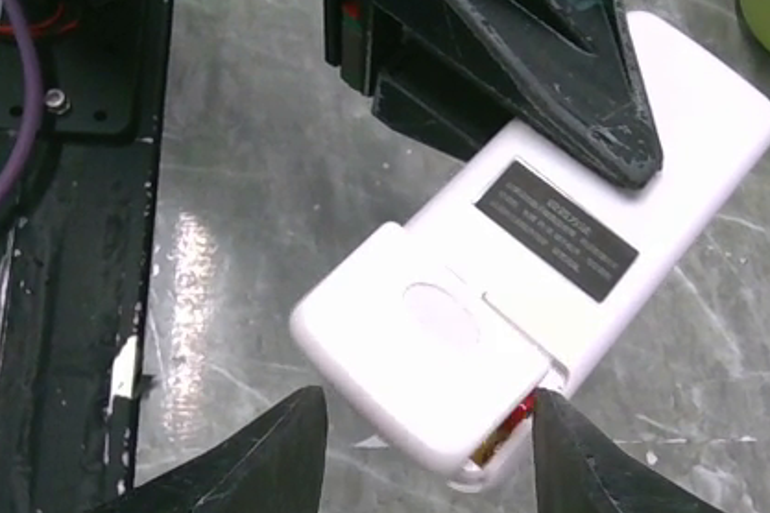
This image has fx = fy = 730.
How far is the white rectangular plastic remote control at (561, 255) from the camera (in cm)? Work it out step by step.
Actual size ≈ 5.3 cm
Edges: (469, 162), (628, 322)
Size in the image = √((628 - 469)² + (322 - 162)²) = 226 px
Depth = focal length · actual size / size in the image = 730 · 5.3 / 226 = 17.1 cm
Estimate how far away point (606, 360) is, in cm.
38.6
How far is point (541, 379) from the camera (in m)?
0.157
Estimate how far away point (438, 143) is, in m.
0.207
